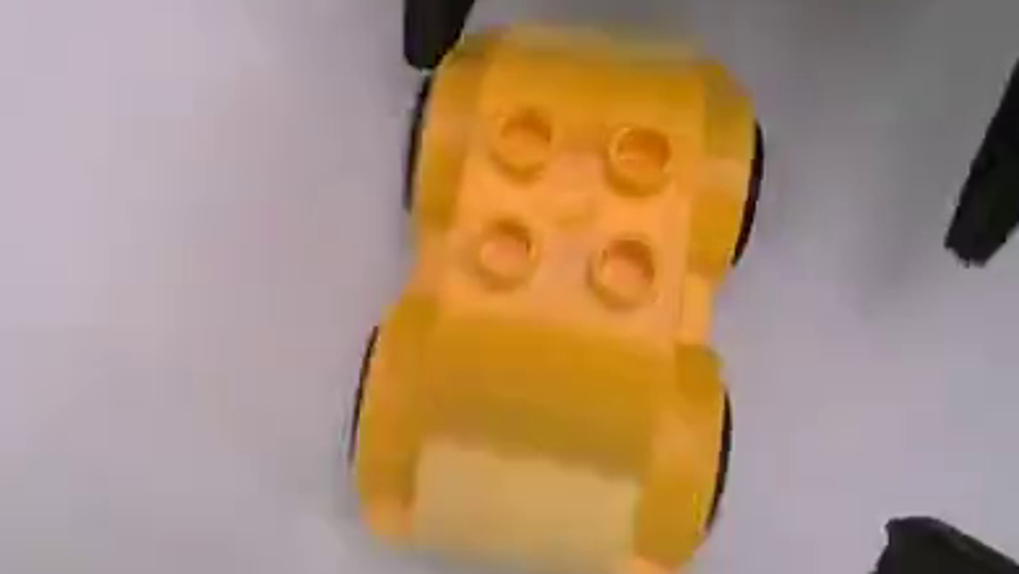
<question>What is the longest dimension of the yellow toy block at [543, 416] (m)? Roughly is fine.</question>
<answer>It's about 0.08 m long.</answer>
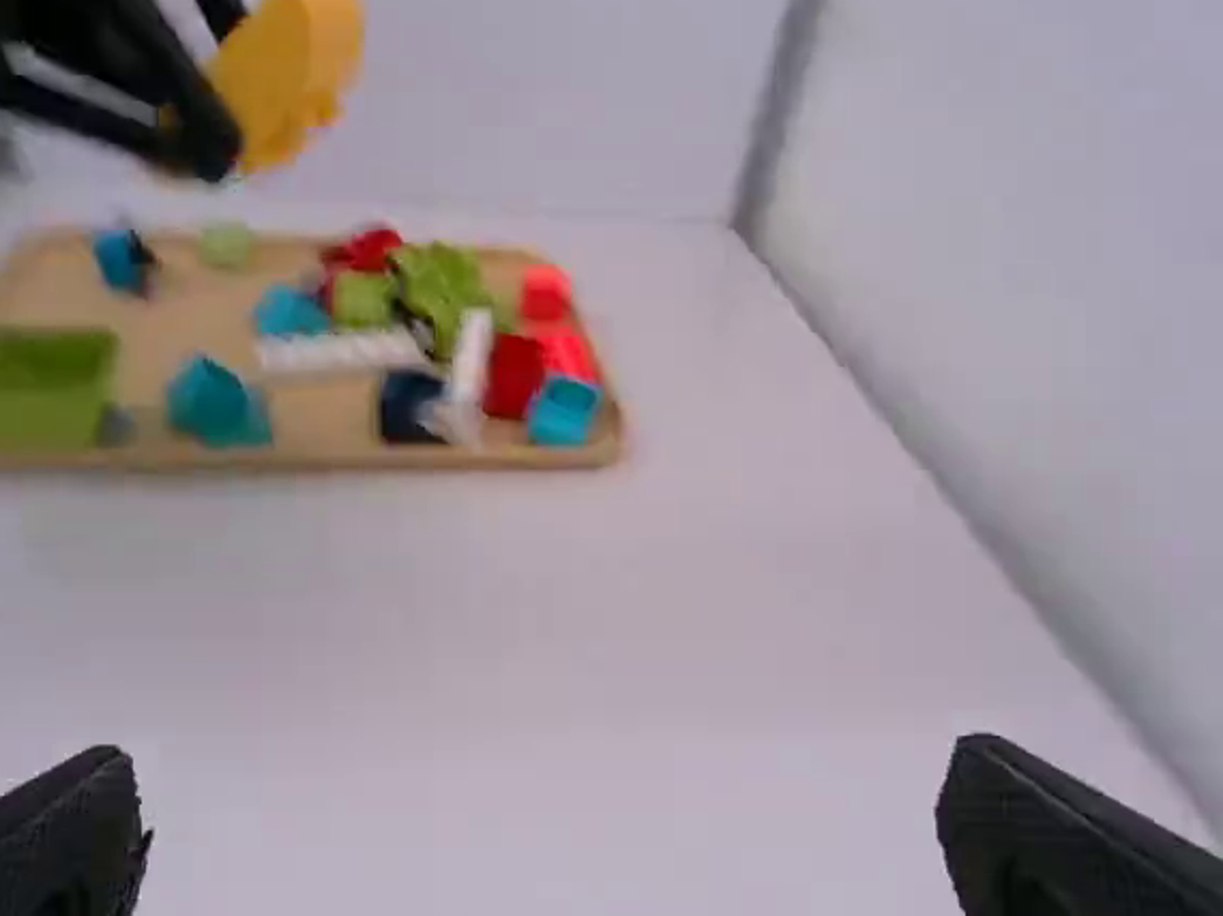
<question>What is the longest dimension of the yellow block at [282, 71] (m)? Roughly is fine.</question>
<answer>It's about 0.04 m long.</answer>
